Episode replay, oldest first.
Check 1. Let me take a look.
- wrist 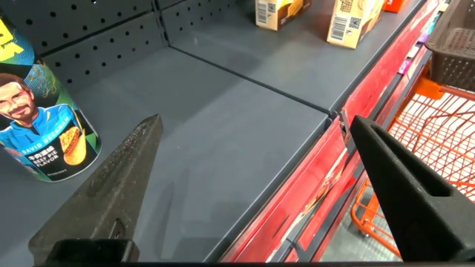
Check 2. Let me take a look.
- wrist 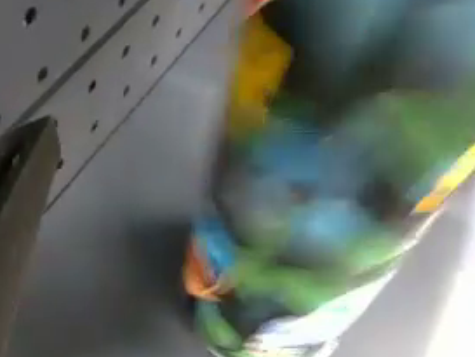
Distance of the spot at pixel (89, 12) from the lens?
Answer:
Around 8.3in.
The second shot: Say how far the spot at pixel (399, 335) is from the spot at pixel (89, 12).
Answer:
Around 7.0in.
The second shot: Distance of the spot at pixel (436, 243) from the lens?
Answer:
Around 10.5in.
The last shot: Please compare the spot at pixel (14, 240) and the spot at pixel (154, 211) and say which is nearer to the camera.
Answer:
The spot at pixel (14, 240).
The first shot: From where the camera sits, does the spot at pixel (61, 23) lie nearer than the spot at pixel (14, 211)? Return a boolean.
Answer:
False
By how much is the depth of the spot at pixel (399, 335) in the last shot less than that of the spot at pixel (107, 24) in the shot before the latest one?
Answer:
2.9in.
